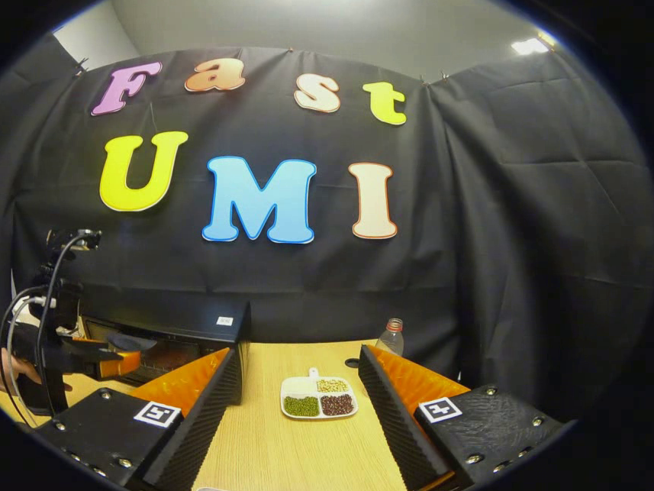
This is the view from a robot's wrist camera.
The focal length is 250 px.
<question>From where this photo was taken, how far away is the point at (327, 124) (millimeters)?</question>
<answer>785 millimeters</answer>
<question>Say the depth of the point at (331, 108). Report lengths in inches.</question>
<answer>31.6 inches</answer>
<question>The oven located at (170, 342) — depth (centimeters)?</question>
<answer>31.2 centimeters</answer>
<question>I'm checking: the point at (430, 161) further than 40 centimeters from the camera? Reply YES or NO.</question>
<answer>YES</answer>
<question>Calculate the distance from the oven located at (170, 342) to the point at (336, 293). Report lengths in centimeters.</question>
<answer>51.6 centimeters</answer>
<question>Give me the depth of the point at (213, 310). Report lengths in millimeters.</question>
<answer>446 millimeters</answer>
